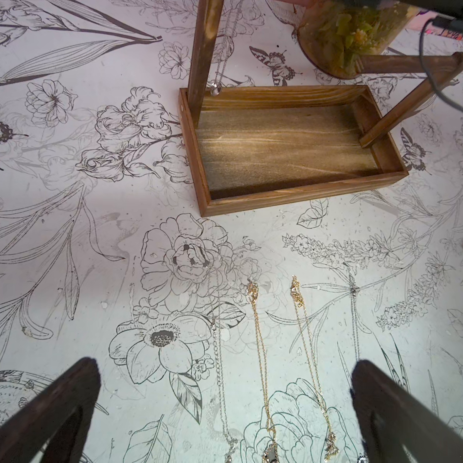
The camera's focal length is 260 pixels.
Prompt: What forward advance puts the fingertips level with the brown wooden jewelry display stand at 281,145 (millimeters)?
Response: The brown wooden jewelry display stand at 281,145 is 322 millimeters ahead.

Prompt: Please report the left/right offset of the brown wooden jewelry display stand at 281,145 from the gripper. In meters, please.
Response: 0.079 meters right.

